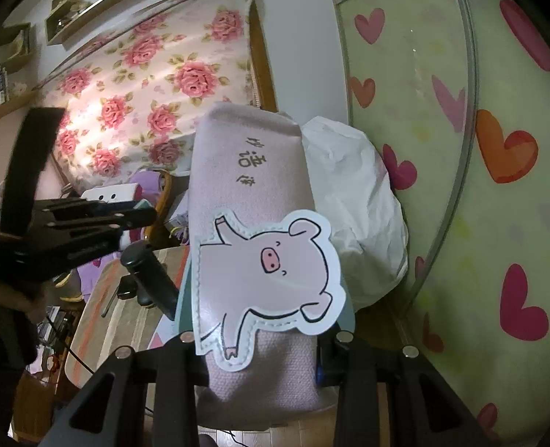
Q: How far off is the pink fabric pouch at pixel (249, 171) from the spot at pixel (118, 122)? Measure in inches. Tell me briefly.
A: Just about 49.6 in.
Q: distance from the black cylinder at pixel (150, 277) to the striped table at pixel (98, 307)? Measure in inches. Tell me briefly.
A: I get 13.9 in.
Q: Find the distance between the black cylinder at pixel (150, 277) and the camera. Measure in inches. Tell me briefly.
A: Approximately 14.6 in.
